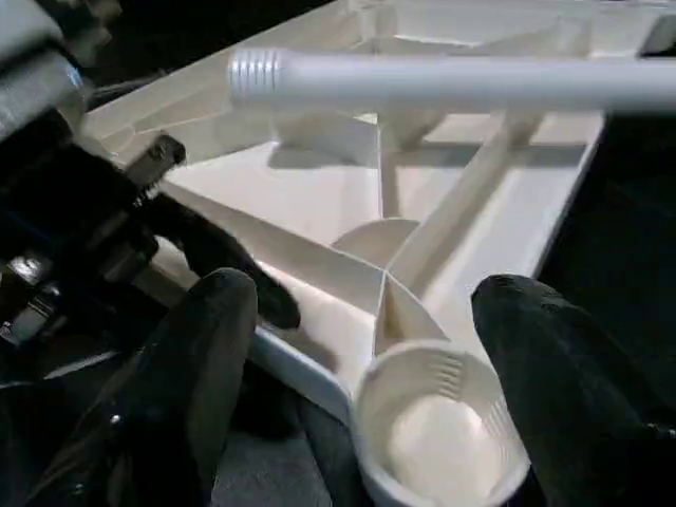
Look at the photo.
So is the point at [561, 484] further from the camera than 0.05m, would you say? yes
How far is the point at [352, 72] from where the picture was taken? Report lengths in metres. about 0.266m
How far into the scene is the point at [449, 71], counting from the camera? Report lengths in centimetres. about 26.0cm
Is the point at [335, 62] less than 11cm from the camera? no
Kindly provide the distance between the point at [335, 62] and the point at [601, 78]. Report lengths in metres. about 0.166m
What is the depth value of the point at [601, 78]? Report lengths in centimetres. about 25.5cm
